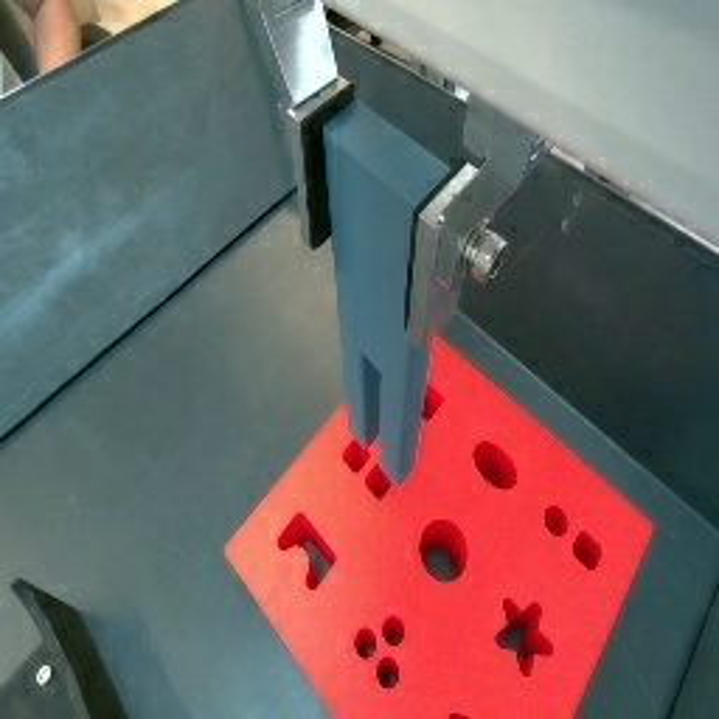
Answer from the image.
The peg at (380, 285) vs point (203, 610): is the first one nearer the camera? yes
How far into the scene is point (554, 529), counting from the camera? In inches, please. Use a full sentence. The distance between the lens and point (554, 529) is 13.2 inches.
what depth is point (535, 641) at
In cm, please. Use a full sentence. From where the picture was taken, point (535, 641) is about 30.0 centimeters away.
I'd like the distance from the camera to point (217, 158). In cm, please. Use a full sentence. Looking through the camera, point (217, 158) is about 52.9 centimeters away.
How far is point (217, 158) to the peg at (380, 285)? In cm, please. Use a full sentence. Going straight from point (217, 158) to the peg at (380, 285) covers 45.4 centimeters.
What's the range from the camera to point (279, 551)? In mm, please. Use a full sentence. From the lens, point (279, 551) is about 322 millimeters away.
